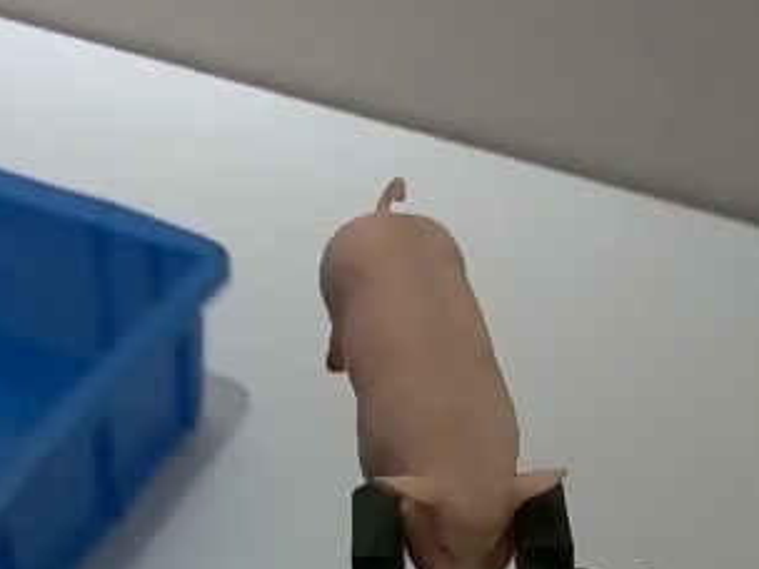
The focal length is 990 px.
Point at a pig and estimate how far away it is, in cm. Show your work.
Pixel: (410, 338)
Edge pixels: (360, 448), (502, 381)
Size in the image = √((502 - 360)² + (448 - 381)²) = 157 px
Real size ≈ 2.8 cm
Depth = focal length · real size / size in the image = 990 · 2.8 / 157 = 17.7 cm
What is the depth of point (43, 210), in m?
0.355
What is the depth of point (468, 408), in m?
0.170
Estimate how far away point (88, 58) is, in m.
0.593
